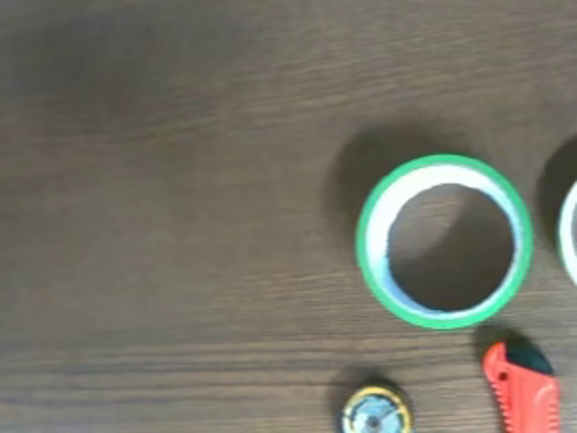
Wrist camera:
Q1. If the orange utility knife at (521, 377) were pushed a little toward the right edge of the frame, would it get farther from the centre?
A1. yes

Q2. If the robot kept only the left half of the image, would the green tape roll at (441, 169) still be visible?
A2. no

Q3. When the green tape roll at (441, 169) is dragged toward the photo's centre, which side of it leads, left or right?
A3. left

